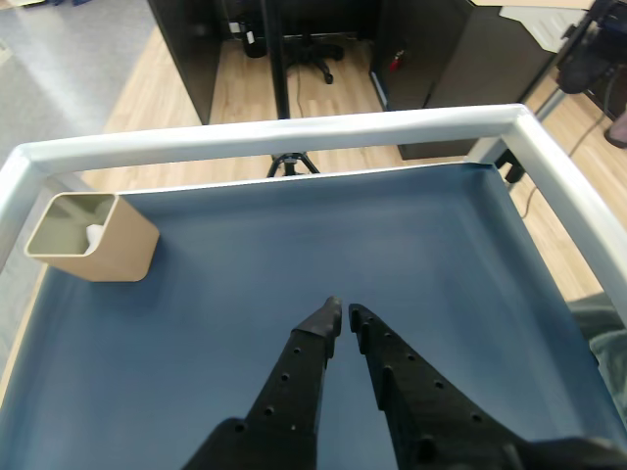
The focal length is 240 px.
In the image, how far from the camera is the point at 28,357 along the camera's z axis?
182 mm

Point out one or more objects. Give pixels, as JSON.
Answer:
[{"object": "box", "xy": [94, 239]}]
